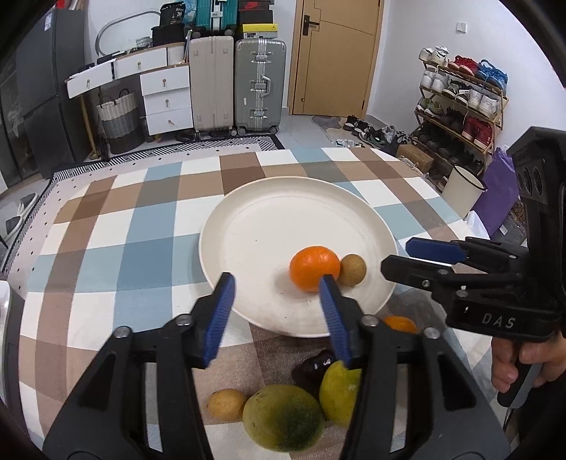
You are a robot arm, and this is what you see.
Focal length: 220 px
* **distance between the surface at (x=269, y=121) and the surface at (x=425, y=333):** 176.0cm
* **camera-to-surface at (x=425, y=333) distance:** 6.0cm
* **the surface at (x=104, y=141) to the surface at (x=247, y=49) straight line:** 139.6cm
